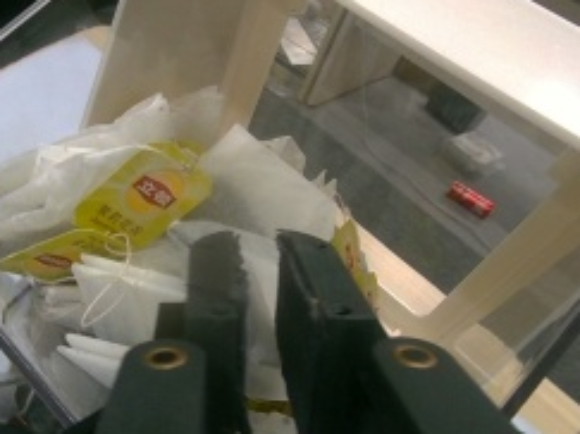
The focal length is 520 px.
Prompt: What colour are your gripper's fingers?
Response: Black

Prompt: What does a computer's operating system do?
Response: It manages the computer's hardware and lets other programs run on it.

Prompt: What's nearer the camera in this picture, the tea bag at (115,294) or pixel (63,196)?
Response: The tea bag at (115,294).

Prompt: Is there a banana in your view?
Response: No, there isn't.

Prompt: Is the camera closer to pixel (397,15) than to pixel (182,65)? Answer yes or no.
Response: Yes.

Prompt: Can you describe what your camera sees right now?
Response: My dark gripper fingers are over a container filled with white tea bags that have yellow and red tags. Beside it are pale wooden pieces of a frame or shelf. Beyond that, a small red object and a clear plastic-looking item lie on a grey surface.

Prompt: I'd like to know how much farther pixel (469,1) is than pixel (84,308) from where the camera is. Roughly is fine.
Response: 1 in.

